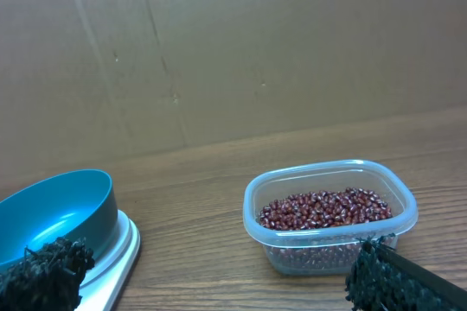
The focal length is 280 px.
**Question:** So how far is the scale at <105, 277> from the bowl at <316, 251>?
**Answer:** 229 mm

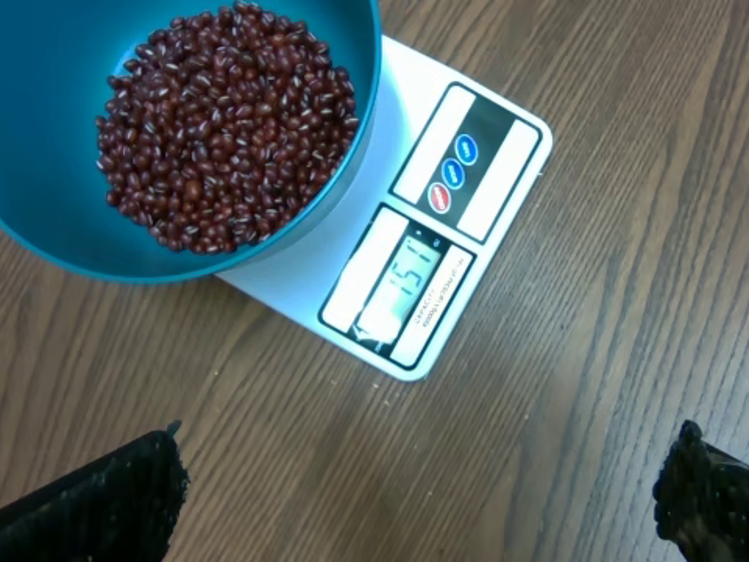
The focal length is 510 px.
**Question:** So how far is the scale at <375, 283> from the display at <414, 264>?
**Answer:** 22 mm

